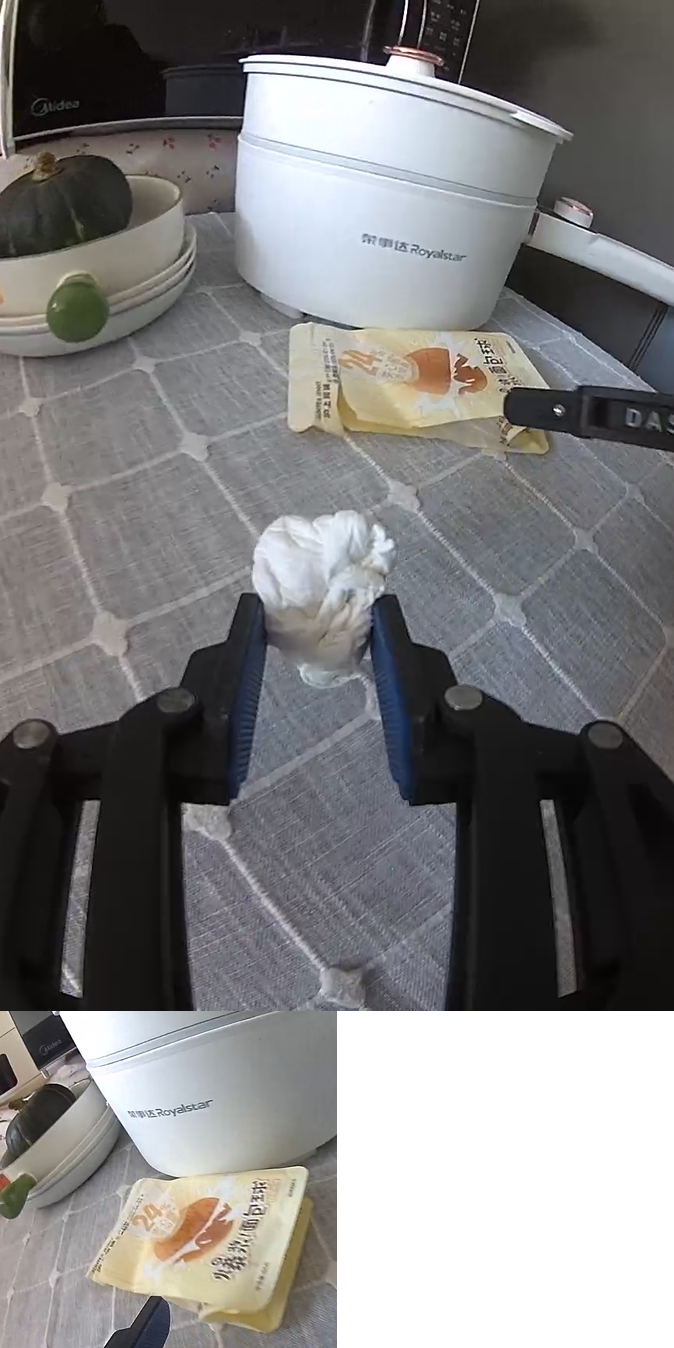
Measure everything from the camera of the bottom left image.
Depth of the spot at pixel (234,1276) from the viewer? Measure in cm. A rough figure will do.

Estimated at 11 centimetres.

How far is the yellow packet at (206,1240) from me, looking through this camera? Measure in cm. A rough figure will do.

I'd say 14 centimetres.

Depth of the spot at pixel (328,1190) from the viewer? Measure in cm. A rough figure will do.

I'd estimate 15 centimetres.

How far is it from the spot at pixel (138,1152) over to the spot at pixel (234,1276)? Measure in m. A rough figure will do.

They're about 0.17 metres apart.

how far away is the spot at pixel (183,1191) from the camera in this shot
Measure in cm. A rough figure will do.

Somewhere near 18 centimetres.

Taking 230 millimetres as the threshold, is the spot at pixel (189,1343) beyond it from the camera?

no

